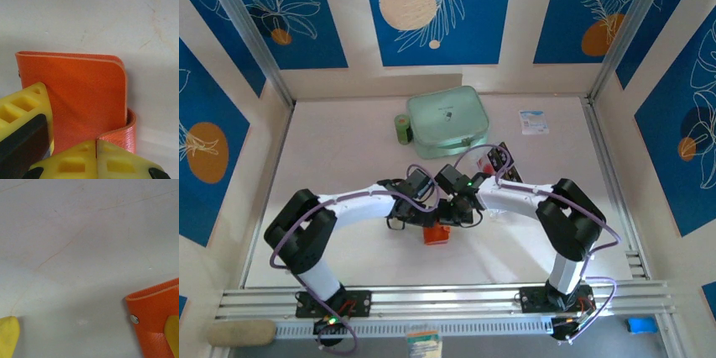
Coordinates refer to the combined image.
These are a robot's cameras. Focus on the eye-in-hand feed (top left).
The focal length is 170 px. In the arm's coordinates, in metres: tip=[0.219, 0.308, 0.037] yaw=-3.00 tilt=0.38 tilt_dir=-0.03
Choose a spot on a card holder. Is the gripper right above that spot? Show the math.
Card holder: pixel (81, 91)
Going straight down, the gripper lands at: (104, 134)
Gap right in the image ≈ -0.014 m
Gap up in the image ≈ 0.026 m
Image right, in the arm's axes = (cos(yaw), sin(yaw)) = (cos(-3.00), sin(-3.00)) = (-0.990, -0.141)
Image up, in the arm's axes = (-sin(yaw), cos(yaw)) = (0.141, -0.990)
Move = gap right * image right + gap up * image up = -0.014 * (-0.990, -0.141) + 0.026 * (0.141, -0.990) = (0.018, -0.024) m
Target = tip + move = (0.219, 0.308) + (0.018, -0.024) = (0.237, 0.284) m
Distance to move = sqrt(0.018^2 + (-0.024)^2) = 0.030 m
Lined up (within 0.02 m)? 0.030 >= 0.02, so no
